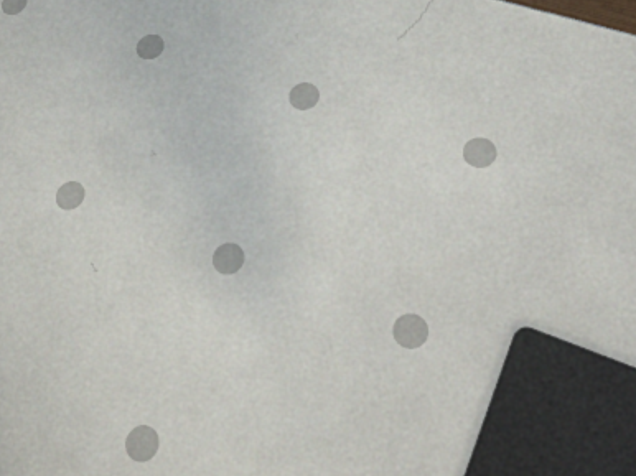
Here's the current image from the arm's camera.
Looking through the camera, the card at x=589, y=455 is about 14.6 cm away.
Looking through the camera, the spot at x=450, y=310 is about 15.9 cm away.
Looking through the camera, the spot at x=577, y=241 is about 16.1 cm away.
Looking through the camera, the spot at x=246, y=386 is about 16.0 cm away.
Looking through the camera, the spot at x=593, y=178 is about 16.5 cm away.
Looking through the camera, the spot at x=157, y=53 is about 19.0 cm away.
